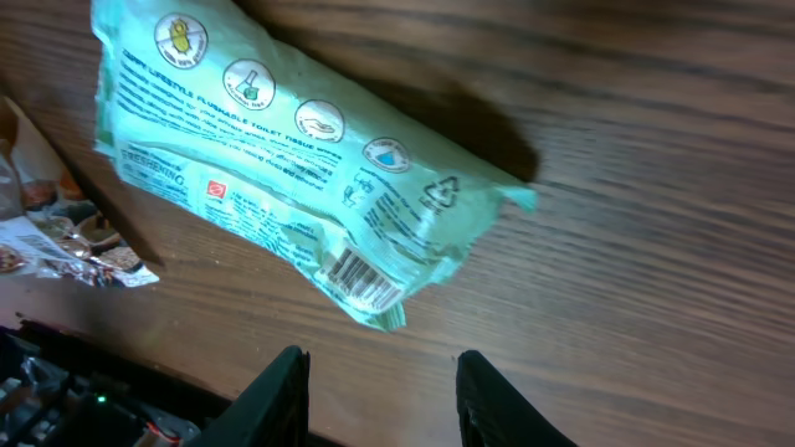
Assuming the lens faces south, is the green packet at 298,186 east or west of the recycling triangle?
east

If the box drawn around the green packet at 298,186 is expanded until it covers the recycling triangle too, which vertical edge of the box stays where it was, the right or left one?
left

In OpenGL-style texture coordinates with v = 0 at the bottom of the image, which has the greater v, the barcode or the green packet at 298,186?
the green packet

